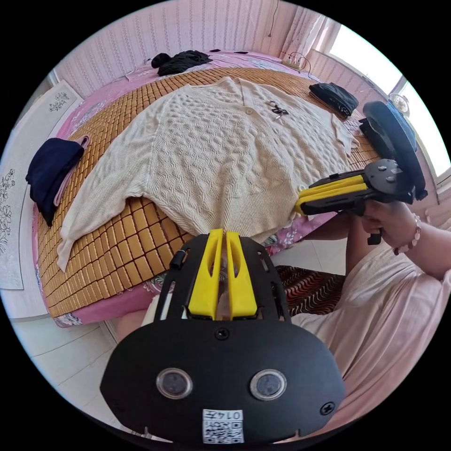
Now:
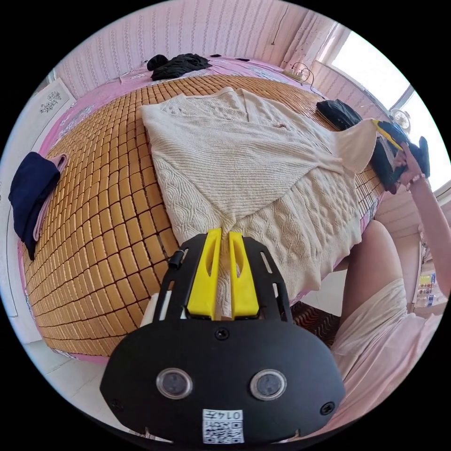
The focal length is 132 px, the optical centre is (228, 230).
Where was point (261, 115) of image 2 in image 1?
[255, 96]
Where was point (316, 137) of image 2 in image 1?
[305, 112]
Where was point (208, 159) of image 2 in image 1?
[211, 126]
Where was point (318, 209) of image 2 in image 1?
[304, 160]
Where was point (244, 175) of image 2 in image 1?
[238, 135]
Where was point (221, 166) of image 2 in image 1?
[220, 130]
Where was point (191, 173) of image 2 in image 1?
[198, 135]
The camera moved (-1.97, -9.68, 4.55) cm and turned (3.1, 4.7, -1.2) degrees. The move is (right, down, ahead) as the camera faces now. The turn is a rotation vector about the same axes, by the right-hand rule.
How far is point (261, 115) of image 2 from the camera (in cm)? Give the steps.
Same point in image 1: (255, 96)
Lens distortion: too large to triangulate
Estimated depth ≈ 27.4 cm
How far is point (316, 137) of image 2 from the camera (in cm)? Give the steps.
Same point in image 1: (305, 112)
Lens distortion: too large to triangulate
Estimated depth ≈ 27.9 cm
